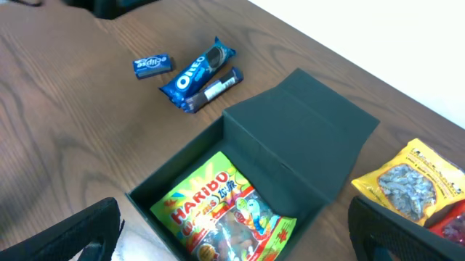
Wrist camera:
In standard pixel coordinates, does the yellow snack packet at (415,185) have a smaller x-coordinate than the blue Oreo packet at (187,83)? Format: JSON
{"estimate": "no"}
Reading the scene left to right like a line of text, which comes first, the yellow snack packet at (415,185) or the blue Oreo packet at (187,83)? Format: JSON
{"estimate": "the blue Oreo packet"}
